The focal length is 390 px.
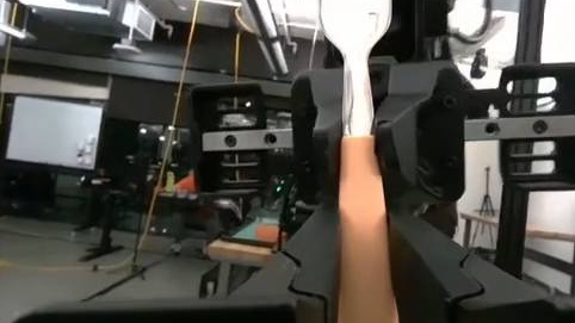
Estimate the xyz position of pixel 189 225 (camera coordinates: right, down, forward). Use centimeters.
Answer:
(-109.3, 72.5, 451.0)

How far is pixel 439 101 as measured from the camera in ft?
0.511

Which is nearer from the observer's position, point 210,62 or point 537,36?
point 537,36

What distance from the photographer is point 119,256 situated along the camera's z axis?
4192 millimetres

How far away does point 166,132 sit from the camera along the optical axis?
15.800ft

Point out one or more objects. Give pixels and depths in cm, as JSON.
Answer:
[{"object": "tan-handled fork", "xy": [354, 80], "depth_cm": 11.2}]

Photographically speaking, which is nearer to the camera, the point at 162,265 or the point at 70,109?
the point at 162,265

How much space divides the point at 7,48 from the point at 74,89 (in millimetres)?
930

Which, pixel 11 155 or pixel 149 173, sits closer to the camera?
pixel 149 173

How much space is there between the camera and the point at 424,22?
0.191 m

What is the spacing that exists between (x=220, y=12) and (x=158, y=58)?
1.008m

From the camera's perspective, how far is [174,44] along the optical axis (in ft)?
16.326

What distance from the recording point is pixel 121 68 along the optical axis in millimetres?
4983

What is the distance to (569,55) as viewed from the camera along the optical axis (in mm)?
3055

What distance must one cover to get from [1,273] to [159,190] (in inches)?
54.24

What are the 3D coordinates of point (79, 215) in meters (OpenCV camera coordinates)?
(-2.471, 0.640, 4.898)

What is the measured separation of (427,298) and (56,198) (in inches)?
221.46

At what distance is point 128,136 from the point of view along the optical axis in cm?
487.3
